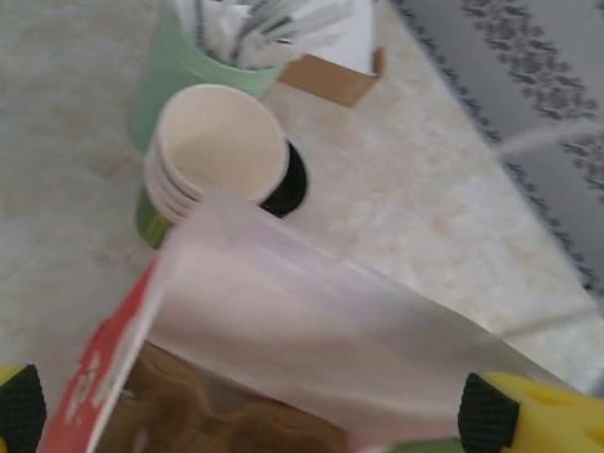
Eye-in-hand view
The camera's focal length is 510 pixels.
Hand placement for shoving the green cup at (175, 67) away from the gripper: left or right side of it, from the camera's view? right
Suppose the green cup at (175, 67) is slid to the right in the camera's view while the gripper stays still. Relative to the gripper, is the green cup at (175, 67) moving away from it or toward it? toward it
